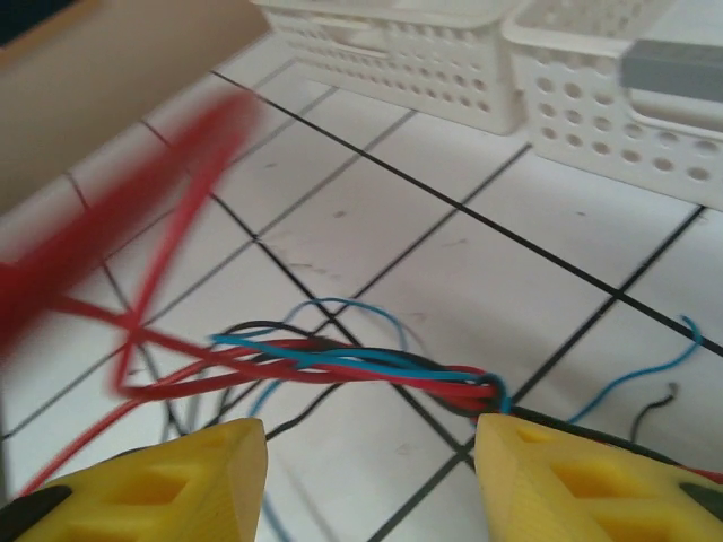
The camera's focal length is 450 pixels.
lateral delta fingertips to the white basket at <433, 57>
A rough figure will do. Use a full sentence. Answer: Compared with the fingertips, the white basket at <433, 57> sits off to the side by 4 cm to the right.
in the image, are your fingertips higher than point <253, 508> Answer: Yes.
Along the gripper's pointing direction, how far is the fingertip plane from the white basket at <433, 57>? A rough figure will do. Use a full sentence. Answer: Looking down the gripper's axis, the fingertips are behind the white basket at <433, 57> by 24 cm.
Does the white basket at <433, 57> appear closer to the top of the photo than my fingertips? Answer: Yes.
